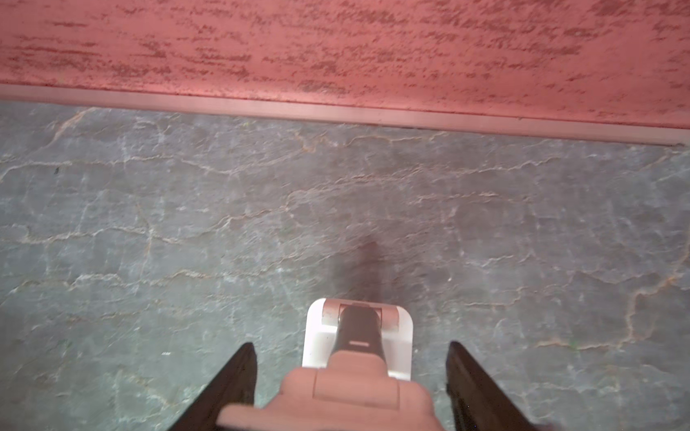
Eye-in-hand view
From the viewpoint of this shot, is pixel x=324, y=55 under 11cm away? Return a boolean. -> false
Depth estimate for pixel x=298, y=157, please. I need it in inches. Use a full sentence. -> The camera sees pixel x=298, y=157 at a depth of 10.9in.
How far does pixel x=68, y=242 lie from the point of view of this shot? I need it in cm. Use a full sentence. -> The z-distance from the camera to pixel x=68, y=242 is 24.8cm.
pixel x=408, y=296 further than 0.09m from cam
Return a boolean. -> true
